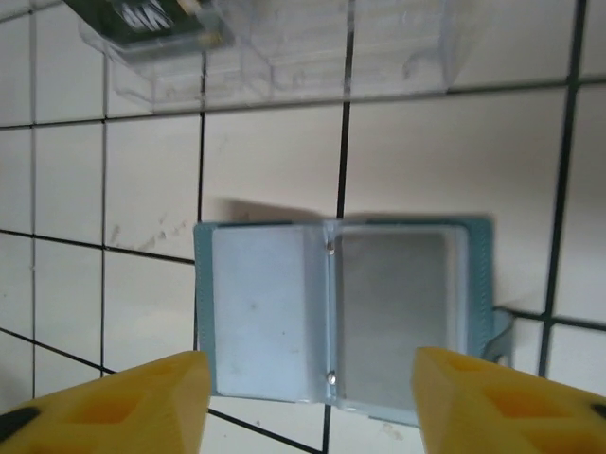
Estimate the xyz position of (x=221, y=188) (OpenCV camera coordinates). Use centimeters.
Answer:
(-5.2, -2.7, 23.9)

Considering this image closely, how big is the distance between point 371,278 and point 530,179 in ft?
0.27

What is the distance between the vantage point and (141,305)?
27.8cm

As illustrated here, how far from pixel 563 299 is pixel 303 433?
6.13 inches

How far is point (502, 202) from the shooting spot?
0.17 m

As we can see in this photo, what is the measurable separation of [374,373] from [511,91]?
146 millimetres

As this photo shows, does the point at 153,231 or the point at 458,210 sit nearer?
the point at 458,210

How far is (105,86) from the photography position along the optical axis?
286 mm

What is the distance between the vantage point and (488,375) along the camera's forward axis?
0.07 metres

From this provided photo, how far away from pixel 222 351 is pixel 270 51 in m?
0.18

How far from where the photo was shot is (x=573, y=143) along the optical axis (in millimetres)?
154

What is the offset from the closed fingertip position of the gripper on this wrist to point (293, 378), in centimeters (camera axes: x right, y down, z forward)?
(-0.7, 4.6, 11.1)

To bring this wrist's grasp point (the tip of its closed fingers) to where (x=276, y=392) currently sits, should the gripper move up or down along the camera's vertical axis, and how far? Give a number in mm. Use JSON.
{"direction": "down", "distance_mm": 56}

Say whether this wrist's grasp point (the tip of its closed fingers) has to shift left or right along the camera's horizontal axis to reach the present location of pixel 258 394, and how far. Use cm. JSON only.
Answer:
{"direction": "left", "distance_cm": 2.7}

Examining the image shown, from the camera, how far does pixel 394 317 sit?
0.596 feet

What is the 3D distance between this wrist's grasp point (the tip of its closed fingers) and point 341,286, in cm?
10.1

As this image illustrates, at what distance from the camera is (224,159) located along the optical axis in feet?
0.78

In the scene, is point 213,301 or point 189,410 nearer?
point 189,410

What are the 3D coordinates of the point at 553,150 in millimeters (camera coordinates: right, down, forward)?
(107, -34, 158)

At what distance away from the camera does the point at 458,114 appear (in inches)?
6.85

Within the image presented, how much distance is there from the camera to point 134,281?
281 mm

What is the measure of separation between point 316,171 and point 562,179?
4.53 inches

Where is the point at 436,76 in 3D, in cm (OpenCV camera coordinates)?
(6.4, -7.4, 17.7)

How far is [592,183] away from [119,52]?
259 mm

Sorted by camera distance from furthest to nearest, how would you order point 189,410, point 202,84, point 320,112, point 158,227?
point 158,227, point 202,84, point 320,112, point 189,410

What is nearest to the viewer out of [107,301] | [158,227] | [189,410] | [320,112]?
[189,410]

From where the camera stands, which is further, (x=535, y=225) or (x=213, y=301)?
(x=213, y=301)
